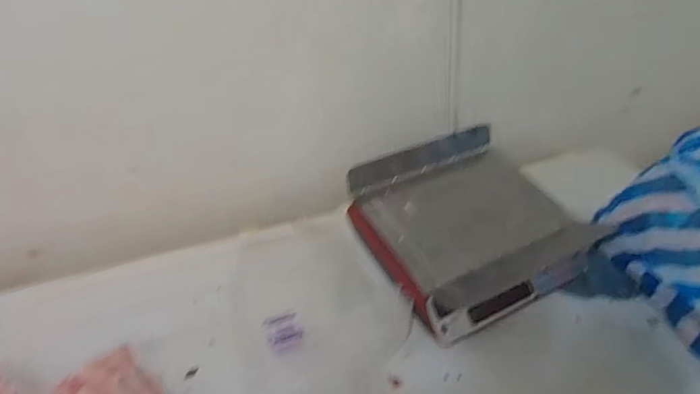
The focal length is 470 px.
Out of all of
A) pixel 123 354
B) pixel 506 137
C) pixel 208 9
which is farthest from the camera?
pixel 506 137

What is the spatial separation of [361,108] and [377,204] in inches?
7.92

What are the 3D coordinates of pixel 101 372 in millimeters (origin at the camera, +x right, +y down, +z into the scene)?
(-363, 255, 681)

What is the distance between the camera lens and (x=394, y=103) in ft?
3.048

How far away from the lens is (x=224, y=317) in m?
0.809

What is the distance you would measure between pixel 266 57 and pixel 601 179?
0.901 metres

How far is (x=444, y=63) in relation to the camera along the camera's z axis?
899 mm

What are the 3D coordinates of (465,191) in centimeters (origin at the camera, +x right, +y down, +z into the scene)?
(22.8, -1.0, 91.9)

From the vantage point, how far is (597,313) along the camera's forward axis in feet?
2.663

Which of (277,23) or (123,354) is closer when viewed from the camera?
(123,354)

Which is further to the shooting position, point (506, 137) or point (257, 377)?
point (506, 137)

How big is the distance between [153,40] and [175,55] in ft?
0.140

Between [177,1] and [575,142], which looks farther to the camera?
[575,142]

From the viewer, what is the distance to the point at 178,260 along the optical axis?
881mm

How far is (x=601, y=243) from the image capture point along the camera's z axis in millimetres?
855

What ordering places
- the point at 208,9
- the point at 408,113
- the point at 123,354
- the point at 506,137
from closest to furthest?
the point at 123,354 → the point at 208,9 → the point at 408,113 → the point at 506,137

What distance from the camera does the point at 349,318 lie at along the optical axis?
82.0cm

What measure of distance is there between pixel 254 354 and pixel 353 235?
0.288m

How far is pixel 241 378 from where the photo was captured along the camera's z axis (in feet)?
2.430

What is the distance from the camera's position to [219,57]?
86.3 centimetres

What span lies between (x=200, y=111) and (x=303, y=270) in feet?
1.177

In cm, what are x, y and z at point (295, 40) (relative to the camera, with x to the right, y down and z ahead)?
(-10.2, -29.2, 86.8)

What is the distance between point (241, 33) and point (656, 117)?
106.8 cm
